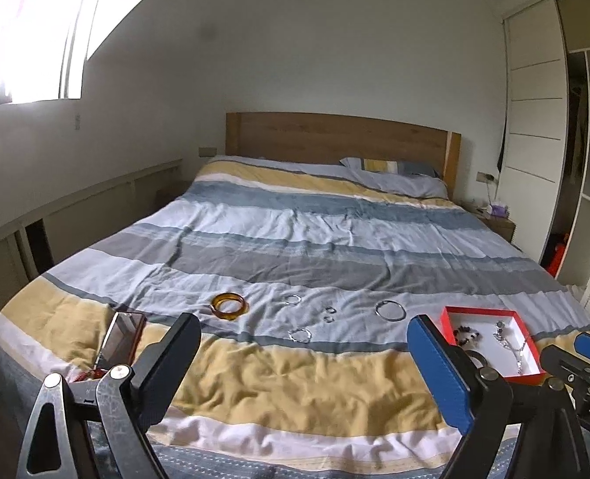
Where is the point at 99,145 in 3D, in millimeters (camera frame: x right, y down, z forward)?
(-1130, -540, 1189)

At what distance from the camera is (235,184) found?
149.1 centimetres

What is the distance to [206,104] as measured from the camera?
194.7 cm

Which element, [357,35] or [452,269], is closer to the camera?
[452,269]

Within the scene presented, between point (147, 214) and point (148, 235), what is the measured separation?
1153 millimetres

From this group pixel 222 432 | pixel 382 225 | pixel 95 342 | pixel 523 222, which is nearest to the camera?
pixel 222 432

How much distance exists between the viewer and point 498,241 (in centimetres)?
95.6

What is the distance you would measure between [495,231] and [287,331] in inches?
75.40

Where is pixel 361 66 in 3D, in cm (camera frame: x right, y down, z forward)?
(49.5, -131.1, 170.4)

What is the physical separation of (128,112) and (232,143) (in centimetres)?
87.2

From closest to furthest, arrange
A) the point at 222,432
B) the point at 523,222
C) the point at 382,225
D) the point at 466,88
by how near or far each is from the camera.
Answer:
1. the point at 222,432
2. the point at 382,225
3. the point at 523,222
4. the point at 466,88

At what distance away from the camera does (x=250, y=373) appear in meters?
0.38

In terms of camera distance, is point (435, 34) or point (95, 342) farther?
point (435, 34)

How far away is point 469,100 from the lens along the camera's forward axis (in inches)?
64.66

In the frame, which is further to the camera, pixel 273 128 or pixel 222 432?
pixel 273 128

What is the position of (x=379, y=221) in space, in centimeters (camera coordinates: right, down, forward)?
(36.3, -7.7, 112.6)

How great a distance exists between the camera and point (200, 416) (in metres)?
0.30

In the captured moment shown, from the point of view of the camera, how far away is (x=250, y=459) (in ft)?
0.82

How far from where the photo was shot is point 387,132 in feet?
5.96

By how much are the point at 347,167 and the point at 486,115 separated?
135.1 centimetres

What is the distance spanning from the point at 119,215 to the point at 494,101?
297.4 cm

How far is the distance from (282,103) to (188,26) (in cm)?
114.9

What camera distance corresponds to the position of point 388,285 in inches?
25.72
